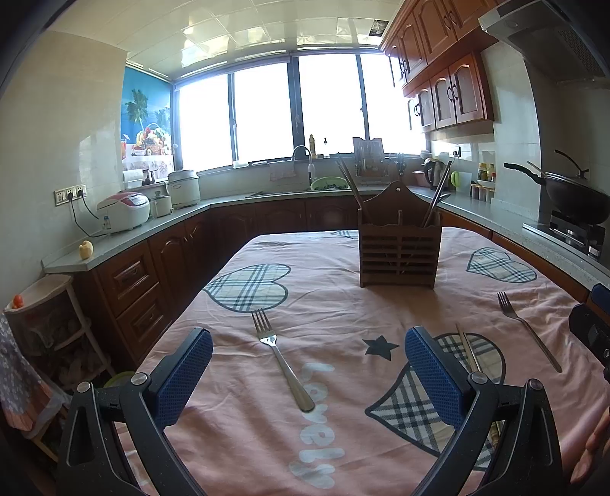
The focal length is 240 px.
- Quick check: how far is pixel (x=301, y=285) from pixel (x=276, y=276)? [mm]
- 79 mm
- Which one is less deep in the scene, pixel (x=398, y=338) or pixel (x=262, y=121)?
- pixel (x=398, y=338)
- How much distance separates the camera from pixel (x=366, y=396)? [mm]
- 228 mm
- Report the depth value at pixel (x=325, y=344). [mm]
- 313 mm
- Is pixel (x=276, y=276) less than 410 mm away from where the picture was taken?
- nope
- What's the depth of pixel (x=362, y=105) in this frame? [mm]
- 2265 mm
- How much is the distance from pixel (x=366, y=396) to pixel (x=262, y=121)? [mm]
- 2678 mm
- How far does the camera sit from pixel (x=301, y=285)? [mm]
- 479 mm
